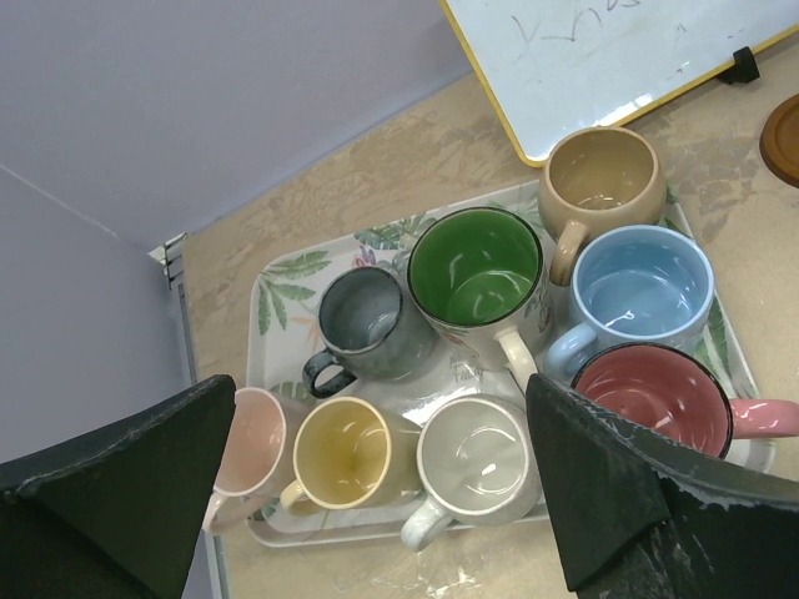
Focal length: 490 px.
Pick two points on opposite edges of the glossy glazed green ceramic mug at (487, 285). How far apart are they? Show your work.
True span ≈ 12.2 cm
Endpoints: (415, 248), (550, 318)
Span in pixels = √((550 - 415)² + (318 - 248)²) = 152 px
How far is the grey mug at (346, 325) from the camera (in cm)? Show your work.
True span ≈ 9.4 cm
Endpoints: (323, 292), (385, 380)
Span in pixels = √((385 - 323)² + (380 - 292)²) = 108 px
Distance from the camera = focal length × true span / span in pixels = 490 × 9.4 / 108 = 42.6 cm
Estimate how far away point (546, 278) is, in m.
0.356
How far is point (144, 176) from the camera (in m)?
0.596
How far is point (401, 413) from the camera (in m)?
0.453
